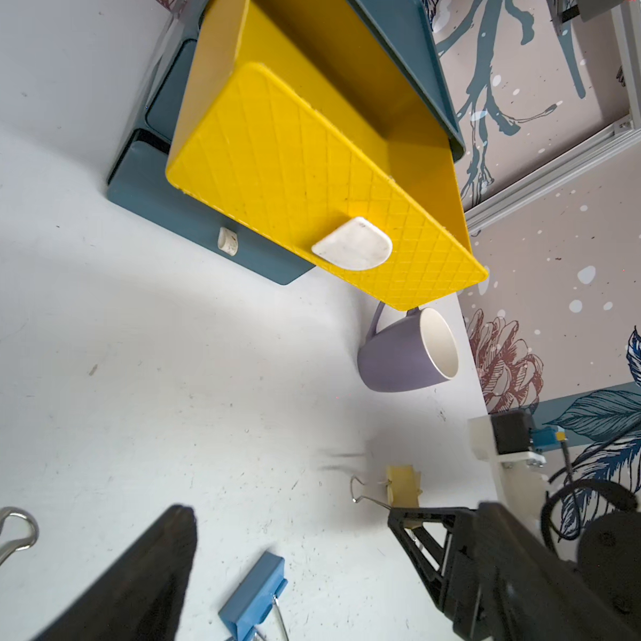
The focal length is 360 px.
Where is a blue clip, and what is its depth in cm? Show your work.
Position in the image: (244, 610)
Edge pixels: (240, 584), (271, 608)
Size in pixels = √((271 − 240)² + (608 − 584)²) = 39 px
Real size ≈ 2.9 cm
Distance = focal length × real size ÷ size in pixels = 360 × 2.9 ÷ 39 = 26.8 cm
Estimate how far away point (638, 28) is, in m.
0.508
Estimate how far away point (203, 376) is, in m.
0.302
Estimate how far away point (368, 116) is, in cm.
33.1
